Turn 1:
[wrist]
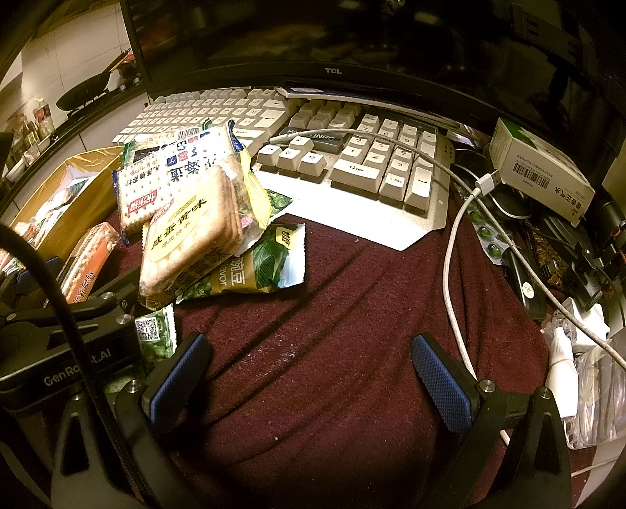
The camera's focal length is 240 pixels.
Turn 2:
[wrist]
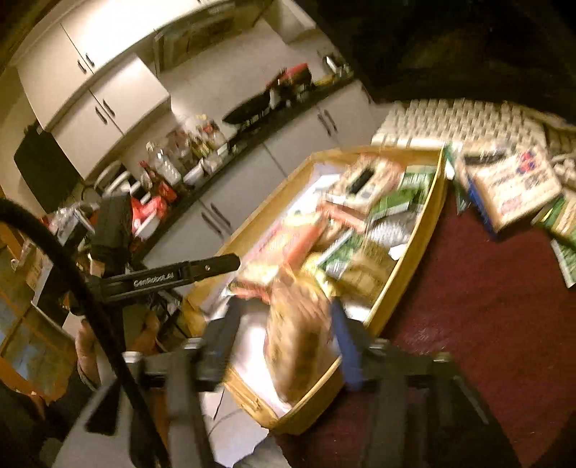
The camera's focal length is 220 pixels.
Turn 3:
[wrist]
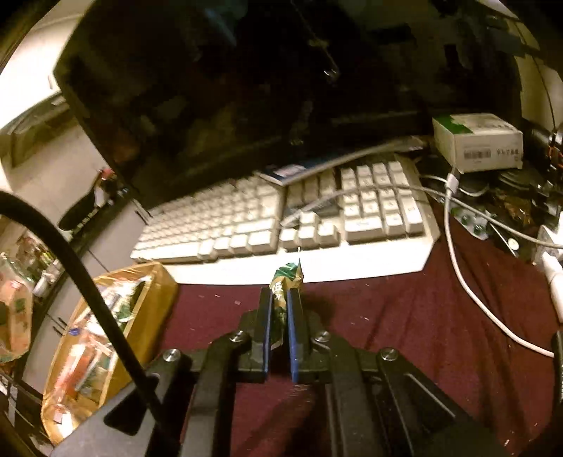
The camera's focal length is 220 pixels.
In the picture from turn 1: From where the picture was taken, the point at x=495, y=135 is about 5.9 inches away.
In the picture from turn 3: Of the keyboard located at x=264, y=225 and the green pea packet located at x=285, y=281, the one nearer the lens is the green pea packet.
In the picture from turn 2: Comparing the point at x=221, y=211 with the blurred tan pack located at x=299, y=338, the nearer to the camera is the blurred tan pack located at x=299, y=338.
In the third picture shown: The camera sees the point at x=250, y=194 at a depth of 10.5 inches.
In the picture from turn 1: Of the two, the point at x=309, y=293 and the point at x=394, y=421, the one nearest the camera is the point at x=394, y=421.
